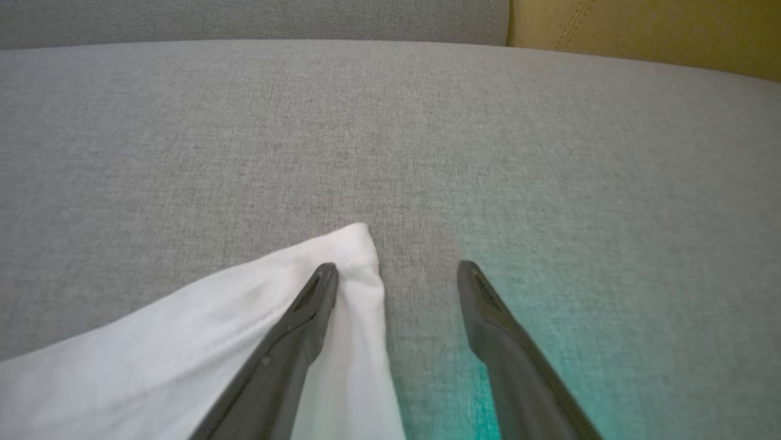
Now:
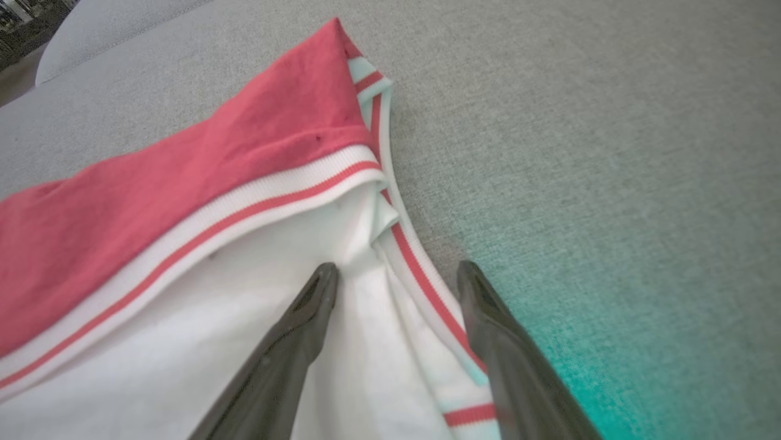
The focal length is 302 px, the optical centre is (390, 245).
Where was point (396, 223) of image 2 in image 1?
moved
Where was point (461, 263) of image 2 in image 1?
moved
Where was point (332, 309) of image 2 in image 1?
moved
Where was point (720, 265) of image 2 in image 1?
out of view
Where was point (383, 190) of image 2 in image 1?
moved
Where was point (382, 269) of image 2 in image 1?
moved
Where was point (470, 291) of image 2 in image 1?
on the gripper
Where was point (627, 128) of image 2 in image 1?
out of view
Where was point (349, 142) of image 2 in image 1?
moved
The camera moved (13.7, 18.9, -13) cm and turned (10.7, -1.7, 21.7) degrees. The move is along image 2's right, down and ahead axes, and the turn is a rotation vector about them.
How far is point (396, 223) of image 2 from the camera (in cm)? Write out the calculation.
Match in image 1: it moved, so can't triangulate
Depth ≈ 10.6 cm
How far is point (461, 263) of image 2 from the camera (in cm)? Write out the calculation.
Match in image 1: it moved, so can't triangulate
Depth ≈ 9.9 cm
